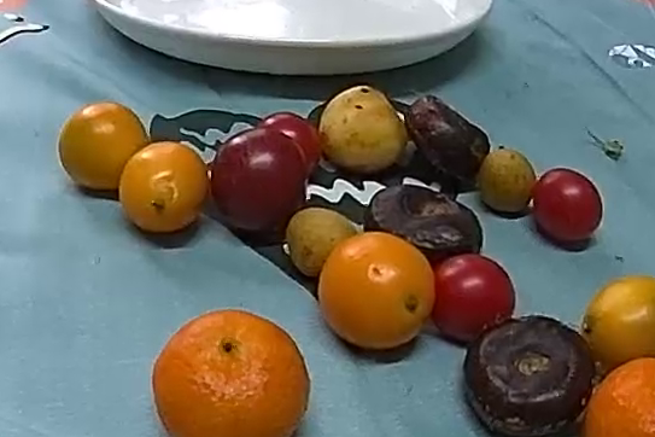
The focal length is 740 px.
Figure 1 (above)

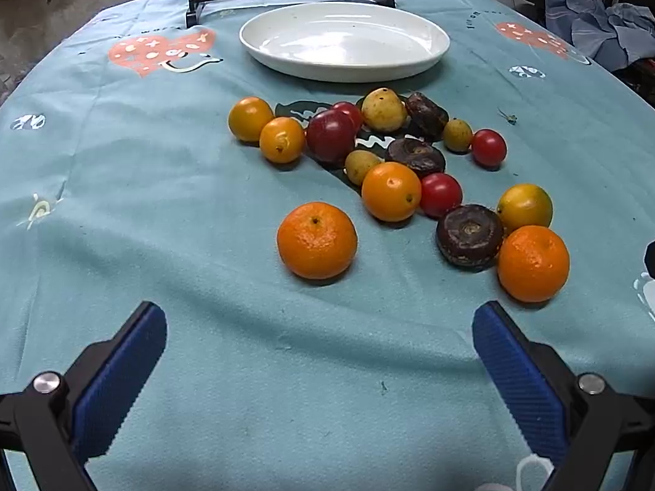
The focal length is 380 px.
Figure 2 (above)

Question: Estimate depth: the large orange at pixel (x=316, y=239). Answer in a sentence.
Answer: The large orange at pixel (x=316, y=239) lies at roughly 7.8 in from the camera.

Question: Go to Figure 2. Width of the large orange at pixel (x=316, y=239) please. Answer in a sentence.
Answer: The large orange at pixel (x=316, y=239) has a width of 1.7 in.

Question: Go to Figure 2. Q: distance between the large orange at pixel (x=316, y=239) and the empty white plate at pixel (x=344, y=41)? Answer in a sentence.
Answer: The real-world distance between the large orange at pixel (x=316, y=239) and the empty white plate at pixel (x=344, y=41) is approximately 14.1 in.

